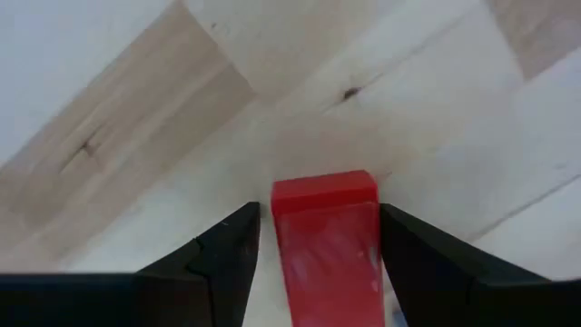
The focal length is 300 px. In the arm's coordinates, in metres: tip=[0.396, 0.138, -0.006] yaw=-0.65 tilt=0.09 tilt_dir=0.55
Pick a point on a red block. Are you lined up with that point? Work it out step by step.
Red block: pixel (328, 241)
Where the gripper would land: (319, 215)
Error right in the picture: about 0.001 m
Error up in the picture: about -0.003 m
Picture right, in the arm's axes = (cos(yaw), sin(yaw)) = (cos(-0.65), sin(-0.65)) = (0.796, -0.605)
Picture up, in the arm's axes = (-sin(yaw), cos(yaw)) = (0.605, 0.796)
Move = error right * picture right + error up * picture up = 0.001 * (0.796, -0.605) + (-0.003) * (0.605, 0.796) = (-0.001, -0.003) m
Target = tip + move = (0.396, 0.138) + (-0.001, -0.003) = (0.395, 0.135) m
Distance to move = sqrt((-0.001)^2 + (-0.003)^2) = 0.003 m
Lined up (within 0.02 m)? 0.003 < 0.02, so yes
